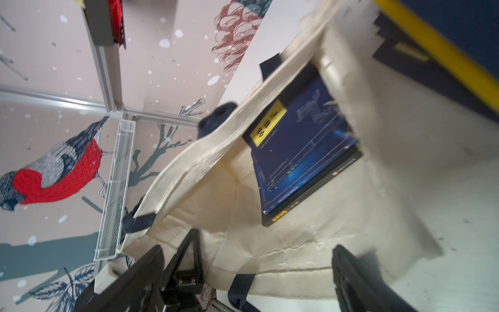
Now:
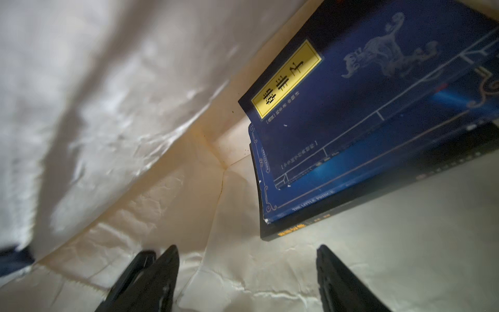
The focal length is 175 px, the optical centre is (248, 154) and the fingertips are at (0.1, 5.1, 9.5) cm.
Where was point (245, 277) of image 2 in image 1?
[253, 249]
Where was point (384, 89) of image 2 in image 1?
[313, 129]
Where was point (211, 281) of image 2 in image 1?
[232, 250]
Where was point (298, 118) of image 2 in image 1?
[277, 145]
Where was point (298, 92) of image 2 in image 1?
[276, 129]
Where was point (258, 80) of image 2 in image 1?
[253, 122]
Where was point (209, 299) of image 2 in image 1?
[231, 261]
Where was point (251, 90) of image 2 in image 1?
[249, 128]
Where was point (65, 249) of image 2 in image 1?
[154, 228]
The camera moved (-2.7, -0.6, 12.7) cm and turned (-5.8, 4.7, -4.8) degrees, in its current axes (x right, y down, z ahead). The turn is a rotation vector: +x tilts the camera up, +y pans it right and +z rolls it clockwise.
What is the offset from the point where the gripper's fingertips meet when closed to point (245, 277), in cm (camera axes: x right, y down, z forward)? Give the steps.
Same point in image 1: (253, 249)
Lens distortion: small
With the camera's turn undone = (253, 249) rotated by (5.8, -4.7, 4.8) degrees = (232, 227)
Parallax in y = 227 − 277 = -50 px
Pixels from centre = 227 − 154 = 73 px
Depth = (focal length × move down − pixels from centre × move ahead) ÷ parallax = (175 × (-0.6) − 73 × 12.7) ÷ (-50) = (-105 − 927.1) ÷ (-50) = -1032.1 ÷ (-50) = 20.6 cm
Right of the camera ≈ -0.2 cm
Down from the camera ≈ 13.6 cm
From the fingertips = (right, down, depth) − fingertips = (-0.2, 13.6, 20.6) − (0.1, 5.1, 9.5) = (-0.3, 8.5, 11.1) cm
Between the fingers? no
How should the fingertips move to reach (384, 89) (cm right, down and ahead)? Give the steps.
Same point in image 1: (313, 129)
Lens distortion: small
With the camera's turn undone = (313, 129) rotated by (5.8, -4.7, 4.8) degrees = (301, 116)
Parallax in x = 301 − 384 = -83 px
Pixels from centre = 301 − 248 = 53 px
Depth = (focal length × move right − pixels from centre × move ahead) ÷ parallax = (175 × (-2.7) − 53 × 12.7) ÷ (-83) = (-472.5 − 673.1) ÷ (-83) = -1145.6 ÷ (-83) = 13.8 cm
Right of the camera ≈ 10.7 cm
Down from the camera ≈ -4.8 cm
From the fingertips = (right, down, depth) − fingertips = (10.7, -4.8, 13.8) − (0.1, 5.1, 9.5) = (10.6, -9.9, 4.3) cm
Between the fingers? no
